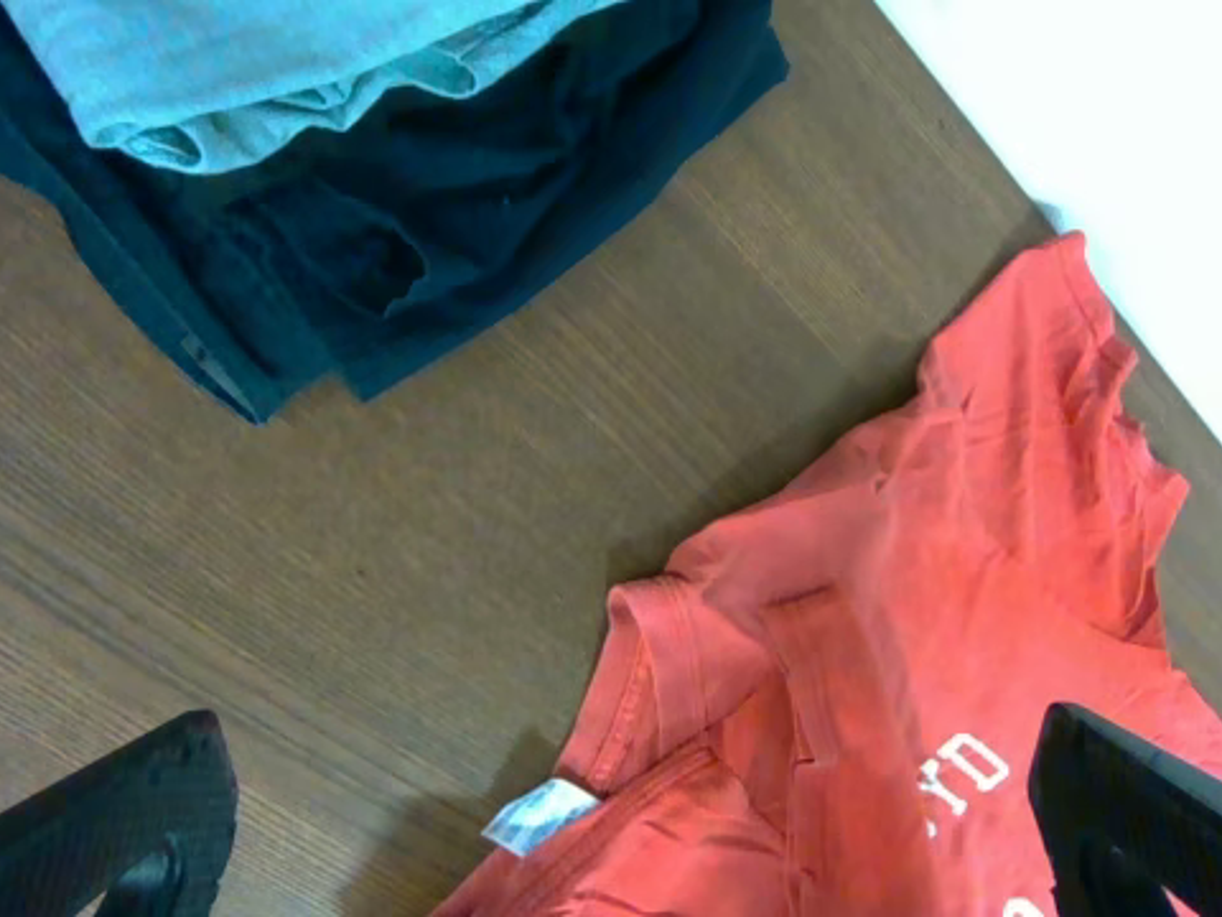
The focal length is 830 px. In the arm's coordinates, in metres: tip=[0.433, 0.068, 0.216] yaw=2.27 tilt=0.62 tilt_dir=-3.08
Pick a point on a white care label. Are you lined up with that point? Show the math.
White care label: at (553, 803)
Going straight down, the gripper lands at: (392, 569)
Gap right in the picture ≈ 0.062 m
Gap up in the picture ≈ -0.093 m
Picture right, in the arm's axes = (cos(yaw), sin(yaw)) = (cos(2.27), sin(2.27)) = (-0.644, 0.765)
Picture up, in the arm's axes = (-sin(yaw), cos(yaw)) = (-0.765, -0.644)
Move = gap right · picture right + gap up · picture up = 0.062 · (-0.644, 0.765) + (-0.093) · (-0.765, -0.644) = (0.031, 0.107) m
Target = tip + move = (0.433, 0.068) + (0.031, 0.107) = (0.464, 0.175) m
Length of the move = √(0.031² + 0.107²) = 0.111 m
Lined up (within 0.02 m)? 0.111 ≥ 0.02, so no
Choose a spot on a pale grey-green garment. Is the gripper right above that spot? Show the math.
Pale grey-green garment: at (192, 77)
Going straight down, the gripper lands at: (392, 569)
Gap right in the picture ≈ -0.063 m
Gap up in the picture ≈ 0.139 m
Picture right, in the arm's axes = (cos(yaw), sin(yaw)) = (cos(2.27), sin(2.27)) = (-0.644, 0.765)
Picture up, in the arm's axes = (-sin(yaw), cos(yaw)) = (-0.765, -0.644)
Move = gap right · picture right + gap up · picture up = -0.063 · (-0.644, 0.765) + 0.139 · (-0.765, -0.644) = (-0.066, -0.138) m
Target = tip + move = (0.433, 0.068) + (-0.066, -0.138) = (0.367, -0.070) m
Length of the move = √((-0.066)² + (-0.138)²) = 0.153 m
Lined up (within 0.02 m)? 0.153 ≥ 0.02, so no
